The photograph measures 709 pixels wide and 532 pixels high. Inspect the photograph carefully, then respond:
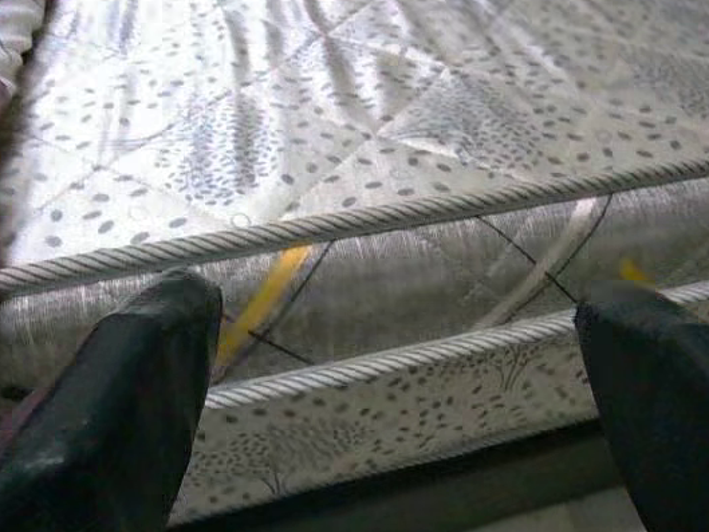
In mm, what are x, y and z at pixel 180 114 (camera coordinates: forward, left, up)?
(323, 102, 89)

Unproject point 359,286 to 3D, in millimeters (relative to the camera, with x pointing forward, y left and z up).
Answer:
(257, -2, -10)

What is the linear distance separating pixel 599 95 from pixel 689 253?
0.12m

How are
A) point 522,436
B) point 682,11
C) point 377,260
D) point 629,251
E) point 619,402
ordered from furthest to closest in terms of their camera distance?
point 682,11, point 522,436, point 629,251, point 377,260, point 619,402

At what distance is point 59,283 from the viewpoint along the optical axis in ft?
0.76

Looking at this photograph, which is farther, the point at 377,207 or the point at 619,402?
the point at 377,207

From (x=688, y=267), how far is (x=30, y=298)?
1.094 feet

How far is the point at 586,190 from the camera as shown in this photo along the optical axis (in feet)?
0.93

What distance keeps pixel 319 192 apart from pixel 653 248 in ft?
0.60

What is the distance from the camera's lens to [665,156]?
0.31 metres

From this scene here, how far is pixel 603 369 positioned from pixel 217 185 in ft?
0.73

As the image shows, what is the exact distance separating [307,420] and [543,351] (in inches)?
5.49

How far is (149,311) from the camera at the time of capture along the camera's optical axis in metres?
0.08

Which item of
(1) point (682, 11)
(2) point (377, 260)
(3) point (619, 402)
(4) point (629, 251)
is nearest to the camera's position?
(3) point (619, 402)

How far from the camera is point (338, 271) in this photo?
25.3 centimetres

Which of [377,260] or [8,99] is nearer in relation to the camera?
[377,260]

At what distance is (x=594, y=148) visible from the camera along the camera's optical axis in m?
0.31

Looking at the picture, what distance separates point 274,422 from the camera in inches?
11.38

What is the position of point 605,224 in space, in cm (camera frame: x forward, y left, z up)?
(28.3, -12.9, 2.1)

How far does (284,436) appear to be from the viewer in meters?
0.30

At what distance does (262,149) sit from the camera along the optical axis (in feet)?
0.98

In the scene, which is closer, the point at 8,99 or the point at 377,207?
the point at 377,207

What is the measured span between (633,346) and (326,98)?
29.1 centimetres
